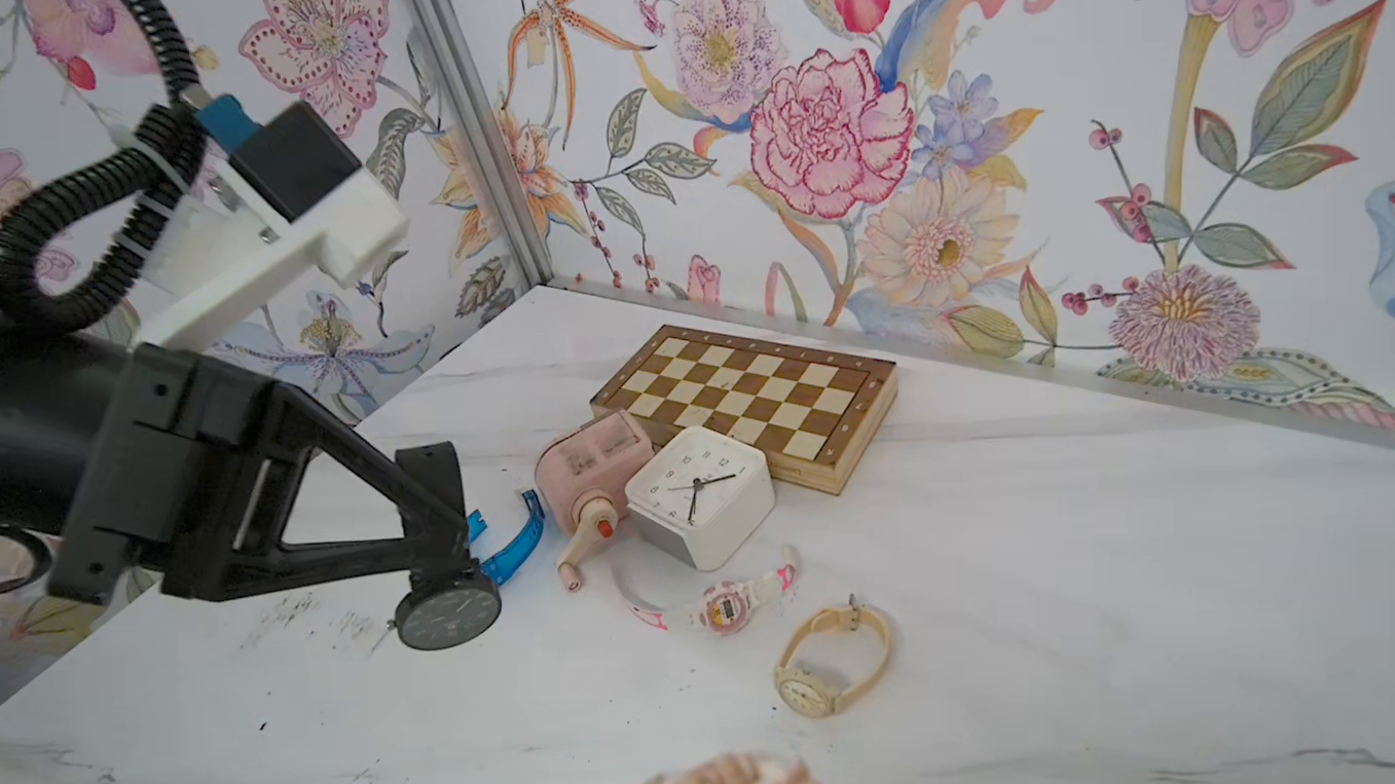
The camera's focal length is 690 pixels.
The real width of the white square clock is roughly 0.093m.
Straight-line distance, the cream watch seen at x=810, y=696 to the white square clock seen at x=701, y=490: 0.163m.
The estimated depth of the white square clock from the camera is 0.498m.
